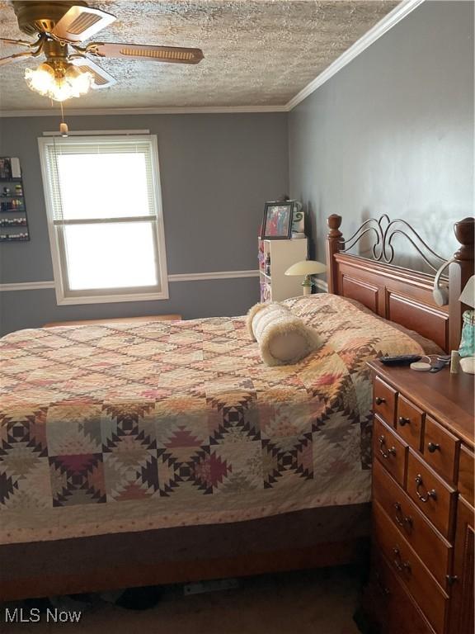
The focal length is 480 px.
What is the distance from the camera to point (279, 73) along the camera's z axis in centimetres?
354

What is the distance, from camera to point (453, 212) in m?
2.06

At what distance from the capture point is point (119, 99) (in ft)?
13.7

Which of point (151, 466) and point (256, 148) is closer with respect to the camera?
point (151, 466)

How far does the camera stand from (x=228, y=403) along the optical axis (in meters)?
1.82

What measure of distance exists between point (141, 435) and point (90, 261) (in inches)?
136

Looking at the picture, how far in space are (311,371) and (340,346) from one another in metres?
0.16

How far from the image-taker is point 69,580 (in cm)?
174

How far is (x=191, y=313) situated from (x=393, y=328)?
3.22m

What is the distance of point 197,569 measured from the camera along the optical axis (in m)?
1.79

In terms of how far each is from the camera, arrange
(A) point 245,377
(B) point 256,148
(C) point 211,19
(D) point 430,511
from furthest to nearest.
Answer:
1. (B) point 256,148
2. (C) point 211,19
3. (A) point 245,377
4. (D) point 430,511

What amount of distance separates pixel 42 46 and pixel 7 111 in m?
2.85

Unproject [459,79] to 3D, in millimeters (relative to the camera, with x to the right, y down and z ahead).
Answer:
(907, -968, 1972)

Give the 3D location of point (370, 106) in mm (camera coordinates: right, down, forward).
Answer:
(789, -1248, 2861)

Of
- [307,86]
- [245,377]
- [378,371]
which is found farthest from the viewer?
[307,86]

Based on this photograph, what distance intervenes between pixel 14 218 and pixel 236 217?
7.03 feet

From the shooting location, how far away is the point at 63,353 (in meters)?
2.66

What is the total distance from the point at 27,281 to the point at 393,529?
425cm

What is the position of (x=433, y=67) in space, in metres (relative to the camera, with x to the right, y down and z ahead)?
(0.88, -1.12, 2.16)

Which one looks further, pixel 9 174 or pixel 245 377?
pixel 9 174

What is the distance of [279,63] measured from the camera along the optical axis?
10.7ft

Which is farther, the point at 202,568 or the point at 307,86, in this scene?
the point at 307,86

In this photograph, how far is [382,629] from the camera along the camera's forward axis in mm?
1631
